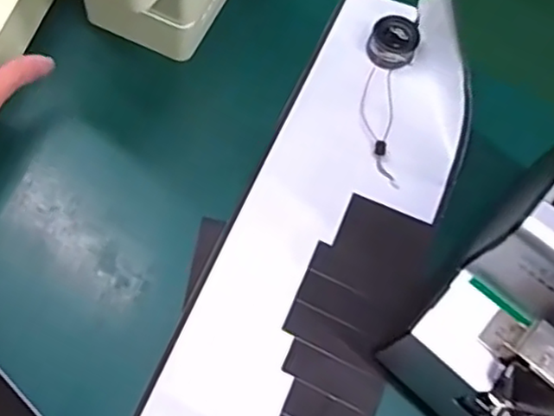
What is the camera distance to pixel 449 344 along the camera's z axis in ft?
1.293

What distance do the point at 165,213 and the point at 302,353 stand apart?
5.46 inches

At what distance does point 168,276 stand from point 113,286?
40mm

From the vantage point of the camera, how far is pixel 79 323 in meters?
0.442

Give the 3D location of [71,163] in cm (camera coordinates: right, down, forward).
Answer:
(-16.2, -3.4, 48.3)

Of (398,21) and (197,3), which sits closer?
(197,3)

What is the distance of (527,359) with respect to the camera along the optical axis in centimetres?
37.4

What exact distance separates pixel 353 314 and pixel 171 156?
177mm

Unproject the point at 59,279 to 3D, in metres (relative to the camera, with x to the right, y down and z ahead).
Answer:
(-0.158, 0.051, 0.448)

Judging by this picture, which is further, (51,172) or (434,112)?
(434,112)

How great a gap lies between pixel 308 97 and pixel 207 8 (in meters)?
0.110

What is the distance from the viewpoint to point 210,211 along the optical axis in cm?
48.2

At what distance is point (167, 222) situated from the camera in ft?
1.566

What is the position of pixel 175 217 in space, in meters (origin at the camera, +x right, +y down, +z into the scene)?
(-0.078, 0.007, 0.480)

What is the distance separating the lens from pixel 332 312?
46.9 cm

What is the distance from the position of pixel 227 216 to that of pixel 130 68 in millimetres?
156

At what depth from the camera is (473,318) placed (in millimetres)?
401

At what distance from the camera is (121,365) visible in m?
0.435

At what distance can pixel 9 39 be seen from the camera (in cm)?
46.1

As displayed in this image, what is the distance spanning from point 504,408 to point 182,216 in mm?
236
